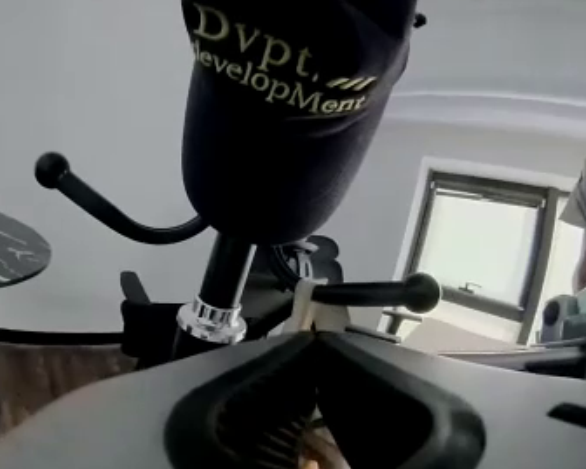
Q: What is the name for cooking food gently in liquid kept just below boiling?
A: Simmering
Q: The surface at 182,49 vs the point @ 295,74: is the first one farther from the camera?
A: yes
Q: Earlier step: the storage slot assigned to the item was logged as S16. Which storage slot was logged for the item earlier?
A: The item was assigned to storage slot S16.
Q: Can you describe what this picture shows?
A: A dark, rounded fabric item with embroidered lettering sits on a black stand with ball-ended arms, in a pale room with a window, above the gripper's dark jaws.
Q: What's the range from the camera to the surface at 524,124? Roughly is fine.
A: about 1.1 m
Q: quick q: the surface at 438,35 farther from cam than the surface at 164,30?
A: yes
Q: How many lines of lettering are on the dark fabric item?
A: Two lines
